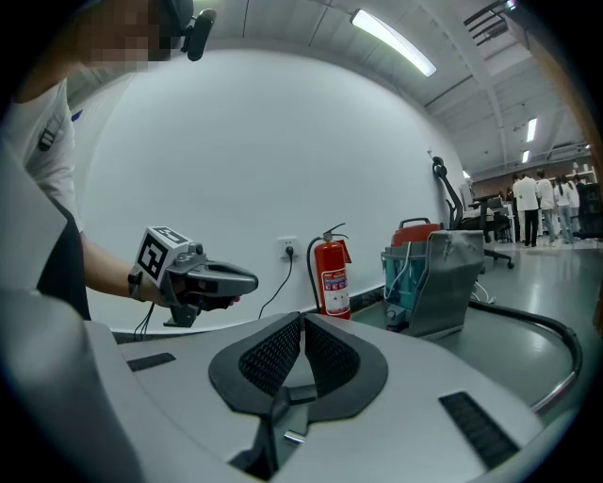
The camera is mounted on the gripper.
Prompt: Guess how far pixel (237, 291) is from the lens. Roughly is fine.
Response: Pixel (237, 291) appears at a camera distance of 19 centimeters.

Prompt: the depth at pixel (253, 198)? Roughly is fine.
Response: Looking through the camera, pixel (253, 198) is about 61 centimeters away.

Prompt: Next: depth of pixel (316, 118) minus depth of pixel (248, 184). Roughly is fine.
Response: The additional distance from the camera to pixel (316, 118), beyond pixel (248, 184), is 13 centimeters.

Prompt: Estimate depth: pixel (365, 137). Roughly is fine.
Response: Pixel (365, 137) lies at roughly 85 centimeters from the camera.

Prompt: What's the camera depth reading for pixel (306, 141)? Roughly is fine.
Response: Looking through the camera, pixel (306, 141) is about 70 centimeters away.

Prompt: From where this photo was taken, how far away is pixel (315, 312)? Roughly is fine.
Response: The range from the camera to pixel (315, 312) is 66 centimeters.

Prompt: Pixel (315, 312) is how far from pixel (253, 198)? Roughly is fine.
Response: Between pixel (253, 198) and pixel (315, 312), the distance is 62 centimeters.

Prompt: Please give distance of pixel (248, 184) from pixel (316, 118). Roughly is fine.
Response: Pixel (316, 118) lies at a distance from pixel (248, 184) of about 63 centimeters.

